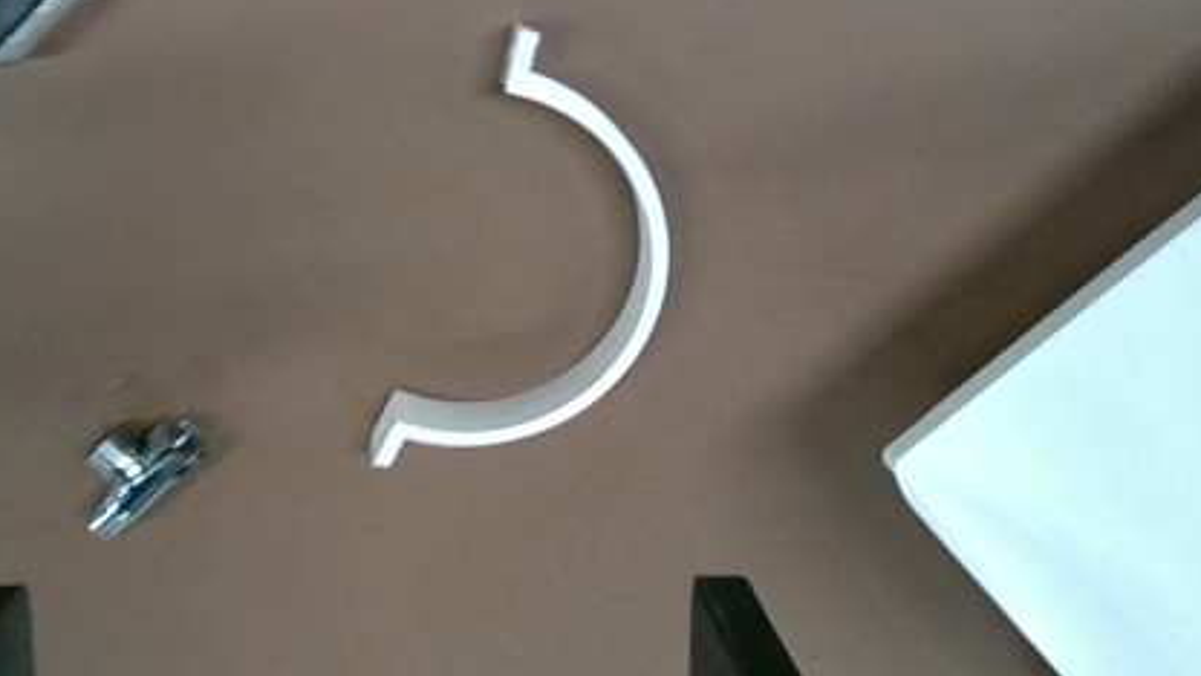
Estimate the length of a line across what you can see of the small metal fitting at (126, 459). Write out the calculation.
Physical span ≈ 3.6 cm
Edges: (104, 434), (160, 497)
Span in the image = √((160 − 104)² + (497 − 434)²) = 84 px
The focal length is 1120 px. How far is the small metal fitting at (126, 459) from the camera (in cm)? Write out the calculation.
Distance from the camera = focal length × physical span ÷ span in the image = 1120 × 3.6 ÷ 84 = 48.0 cm
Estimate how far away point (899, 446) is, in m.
0.42
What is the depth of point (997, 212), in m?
0.47
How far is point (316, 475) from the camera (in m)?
0.49
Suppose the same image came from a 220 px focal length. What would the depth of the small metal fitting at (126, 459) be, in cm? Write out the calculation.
Distance from the camera = focal length × physical span ÷ span in the image = 220 × 3.6 ÷ 84 = 9.4 cm
